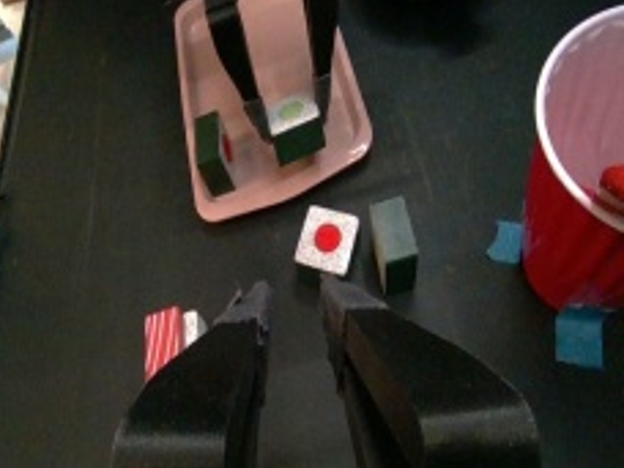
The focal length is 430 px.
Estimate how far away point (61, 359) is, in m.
0.356
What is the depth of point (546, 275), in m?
0.260
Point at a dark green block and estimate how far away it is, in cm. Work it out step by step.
Location: (392, 228)
Edge pixels: (377, 249), (414, 241)
Size in pixels = √((414 - 377)² + (249 - 241)²) = 38 px
Actual size ≈ 2.4 cm
Depth = focal length · actual size / size in pixels = 430 · 2.4 / 38 = 27.2 cm
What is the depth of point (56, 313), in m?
0.375
